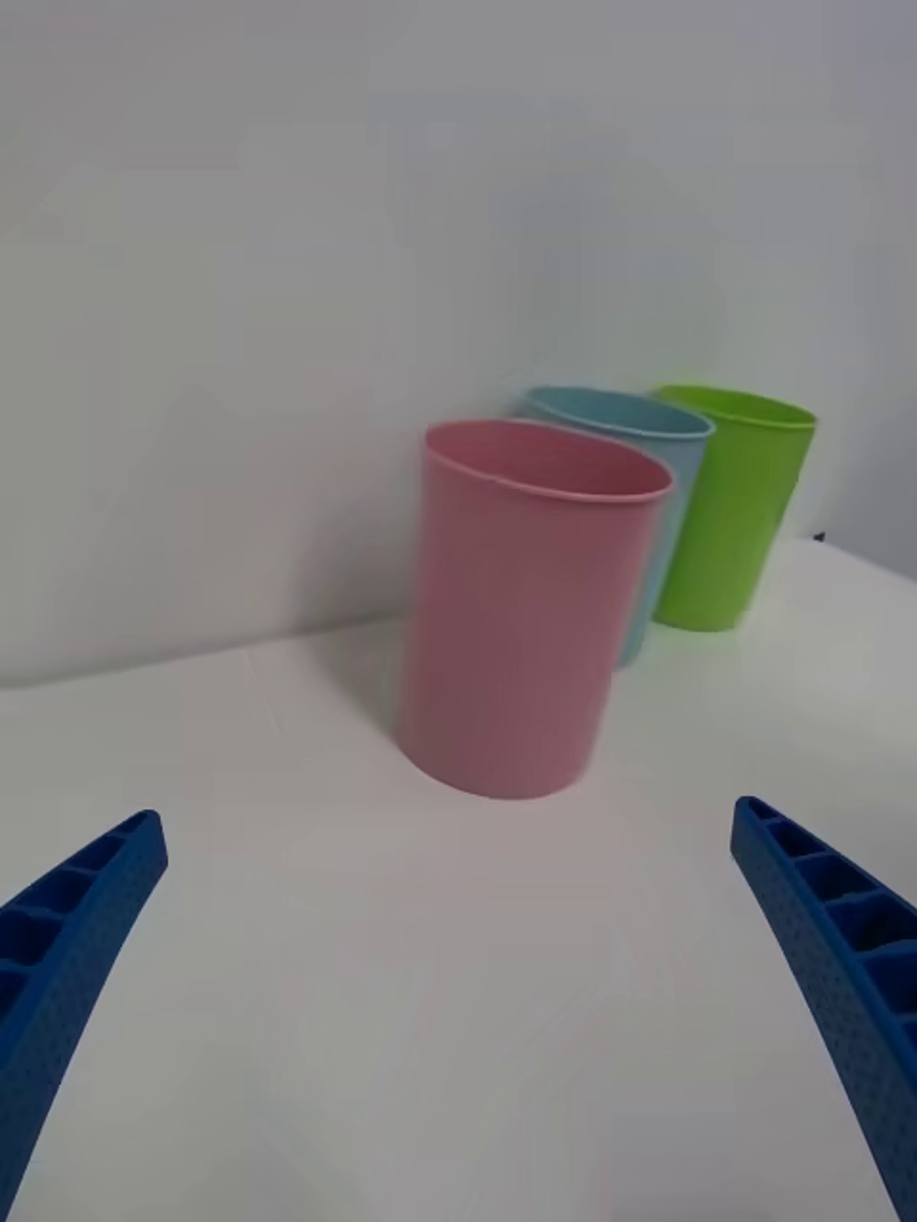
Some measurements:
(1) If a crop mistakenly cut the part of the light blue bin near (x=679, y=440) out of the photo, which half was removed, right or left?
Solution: right
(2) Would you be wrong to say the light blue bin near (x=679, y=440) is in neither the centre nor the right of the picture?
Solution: yes
